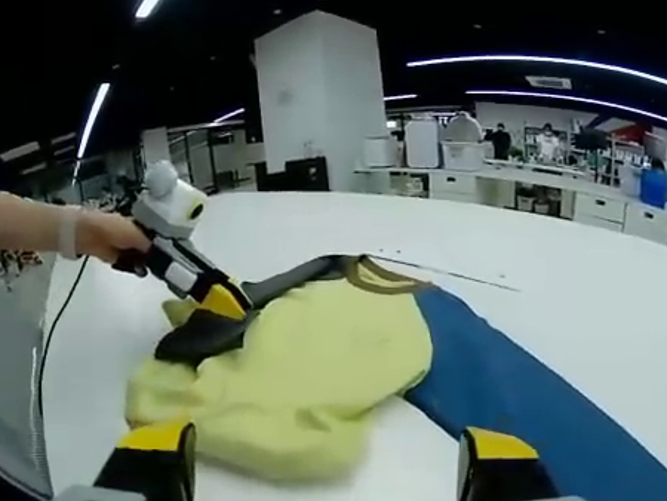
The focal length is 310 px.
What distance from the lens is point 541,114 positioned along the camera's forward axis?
4765 mm

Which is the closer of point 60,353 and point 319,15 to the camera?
point 60,353

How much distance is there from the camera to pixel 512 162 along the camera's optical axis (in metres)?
4.396

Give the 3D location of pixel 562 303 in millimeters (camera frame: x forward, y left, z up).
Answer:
(343, -317, -63)

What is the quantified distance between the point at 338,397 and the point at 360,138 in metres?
3.223

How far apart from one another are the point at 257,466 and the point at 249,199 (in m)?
1.418

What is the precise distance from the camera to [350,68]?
2921 mm

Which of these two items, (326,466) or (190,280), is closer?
(326,466)

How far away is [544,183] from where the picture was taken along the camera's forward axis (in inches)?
74.66

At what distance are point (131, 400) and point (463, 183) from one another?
2368 mm

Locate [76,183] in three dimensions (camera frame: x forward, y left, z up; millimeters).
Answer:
(4320, 4783, 1436)

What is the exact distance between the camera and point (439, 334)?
1.012 feet

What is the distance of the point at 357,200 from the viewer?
115.3 cm

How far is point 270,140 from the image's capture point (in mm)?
3277

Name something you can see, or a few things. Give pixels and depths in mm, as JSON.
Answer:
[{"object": "blue sleeve", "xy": [528, 408], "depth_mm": 195}]

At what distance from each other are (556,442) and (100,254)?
1.602 ft

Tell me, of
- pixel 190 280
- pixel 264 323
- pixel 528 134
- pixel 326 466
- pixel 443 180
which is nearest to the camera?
pixel 326 466

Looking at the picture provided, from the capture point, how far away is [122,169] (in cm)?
492.8
